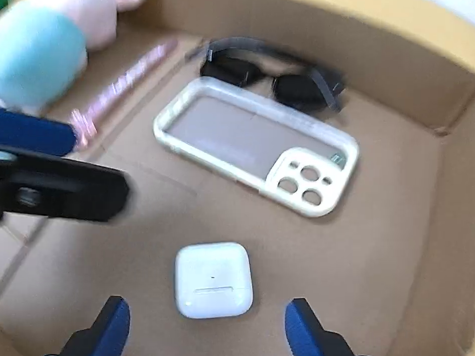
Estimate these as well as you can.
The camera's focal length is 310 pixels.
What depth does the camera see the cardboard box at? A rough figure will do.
Measured from the camera, the cardboard box is 7 inches away.

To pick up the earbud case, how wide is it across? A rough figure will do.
The earbud case measures 2 inches across.

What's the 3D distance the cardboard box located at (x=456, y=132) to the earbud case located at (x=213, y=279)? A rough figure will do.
distance from the cardboard box to the earbud case is roughly 9 inches

